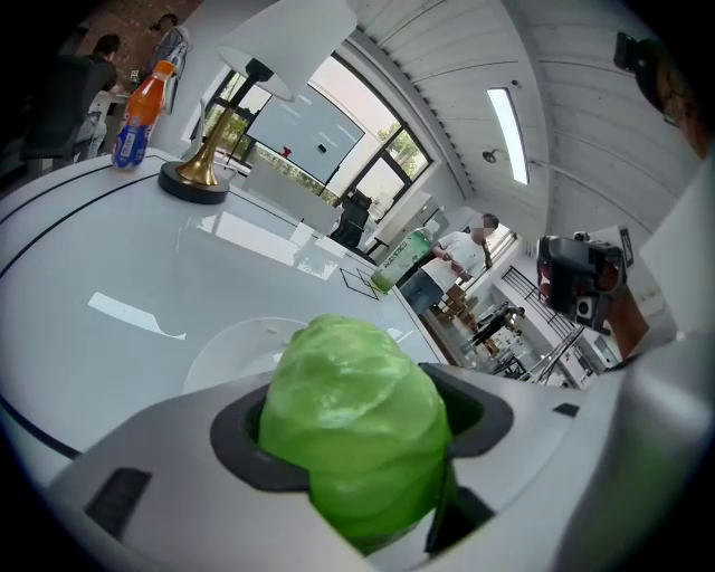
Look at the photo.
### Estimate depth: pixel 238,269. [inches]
About 6.6 inches

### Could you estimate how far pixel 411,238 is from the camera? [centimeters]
About 38.7 centimeters

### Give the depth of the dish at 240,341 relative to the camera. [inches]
About 4.6 inches

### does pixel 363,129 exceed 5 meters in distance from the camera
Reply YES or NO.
NO

